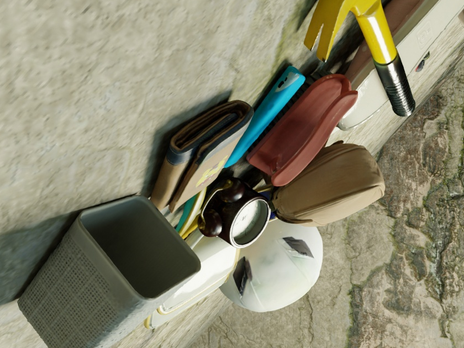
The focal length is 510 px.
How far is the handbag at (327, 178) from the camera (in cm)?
70.5
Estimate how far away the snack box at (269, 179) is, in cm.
71.3
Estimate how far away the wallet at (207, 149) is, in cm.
46.9
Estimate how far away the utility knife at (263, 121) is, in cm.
54.8
